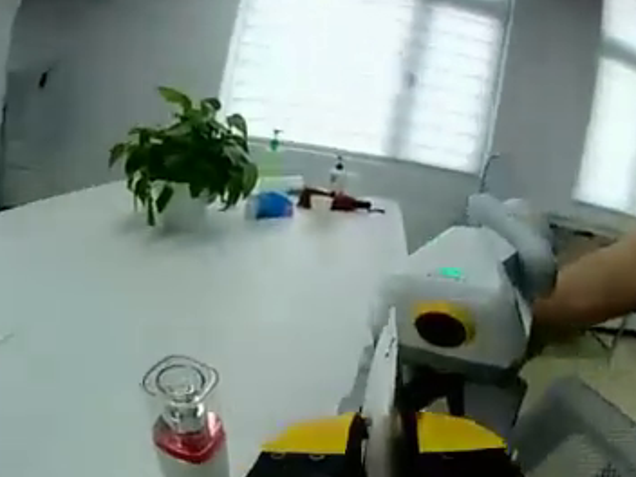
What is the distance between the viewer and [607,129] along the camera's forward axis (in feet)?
6.605

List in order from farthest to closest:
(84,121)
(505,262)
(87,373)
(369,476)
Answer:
(84,121)
(87,373)
(505,262)
(369,476)

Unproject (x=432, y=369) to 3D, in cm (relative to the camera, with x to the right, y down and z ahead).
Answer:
(5.7, 6.7, 18.1)

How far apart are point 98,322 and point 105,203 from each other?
2.440 ft

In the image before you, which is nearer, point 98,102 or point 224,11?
point 224,11

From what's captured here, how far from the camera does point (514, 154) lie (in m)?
2.189

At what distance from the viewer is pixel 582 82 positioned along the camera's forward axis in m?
1.975

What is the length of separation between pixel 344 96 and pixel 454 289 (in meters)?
2.359

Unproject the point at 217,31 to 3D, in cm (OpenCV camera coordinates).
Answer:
(-73.1, -138.2, 227.7)

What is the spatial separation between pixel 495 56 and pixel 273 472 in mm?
2611

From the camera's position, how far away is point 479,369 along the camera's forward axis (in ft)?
0.535

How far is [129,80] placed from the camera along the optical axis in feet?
7.943

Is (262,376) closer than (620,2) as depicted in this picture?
Yes

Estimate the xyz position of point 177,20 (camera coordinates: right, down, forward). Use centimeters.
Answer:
(-105.7, -151.6, 228.3)

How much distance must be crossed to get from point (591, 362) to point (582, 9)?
2.436 meters

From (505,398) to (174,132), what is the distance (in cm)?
88.7

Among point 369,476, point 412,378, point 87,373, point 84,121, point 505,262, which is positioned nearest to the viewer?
point 369,476

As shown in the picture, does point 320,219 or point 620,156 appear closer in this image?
point 320,219

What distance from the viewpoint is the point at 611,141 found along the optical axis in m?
2.031

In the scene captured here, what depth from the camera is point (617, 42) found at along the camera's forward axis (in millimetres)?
1826

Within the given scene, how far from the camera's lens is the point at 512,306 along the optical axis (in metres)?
0.135

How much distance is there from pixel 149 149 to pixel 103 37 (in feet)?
7.837

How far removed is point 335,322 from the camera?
0.621m
